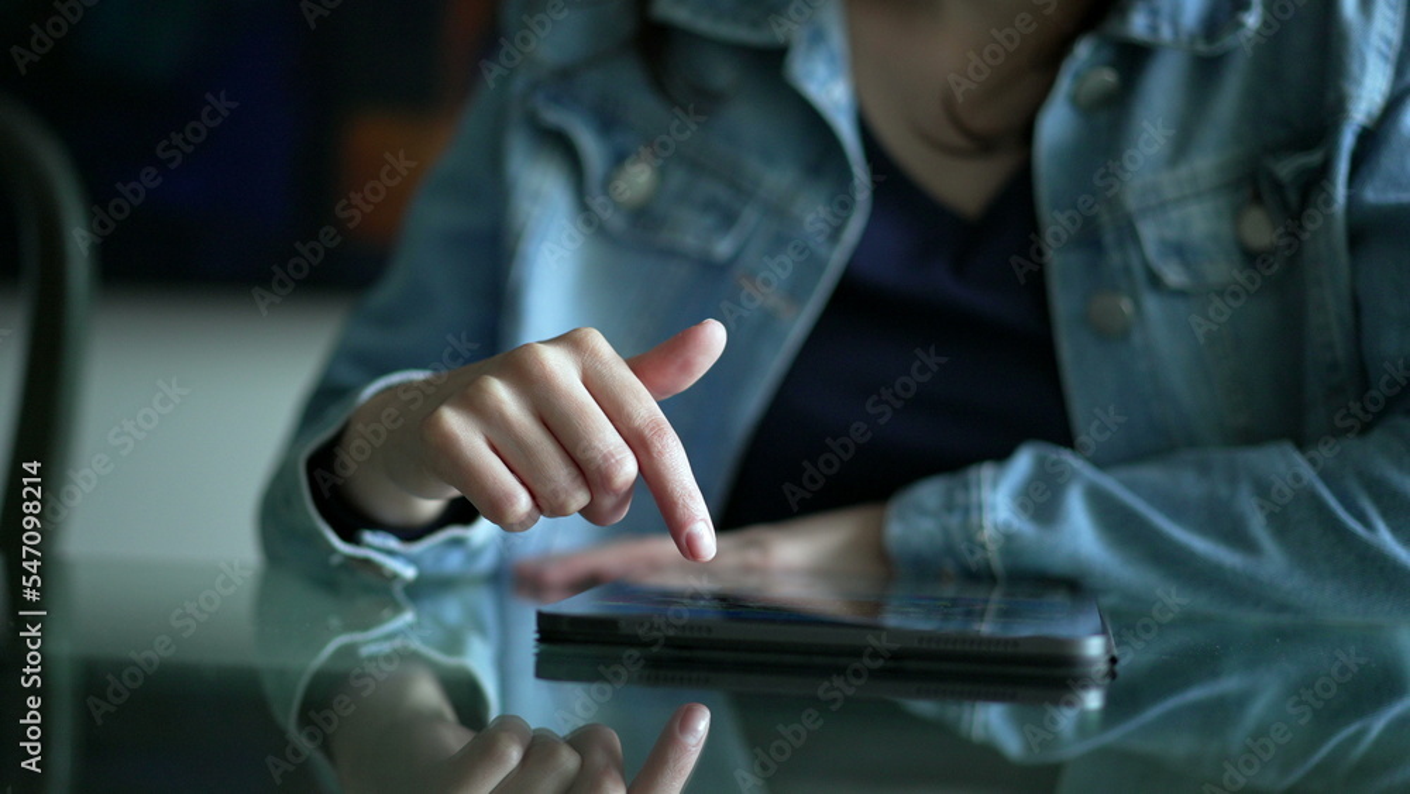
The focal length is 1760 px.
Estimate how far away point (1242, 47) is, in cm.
101.6
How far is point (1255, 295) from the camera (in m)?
1.011
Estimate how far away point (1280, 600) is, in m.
0.881
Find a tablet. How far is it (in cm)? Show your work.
Position in the image: (832, 633)
Opposite edges: (540, 629), (1111, 642)
Apparent span = √((1111 - 540)² + (642 - 629)²) = 571 px
Physical span ≈ 23.0 cm
Depth = focal length · physical span / apparent span = 1760 · 23.0 / 571 = 70.9 cm
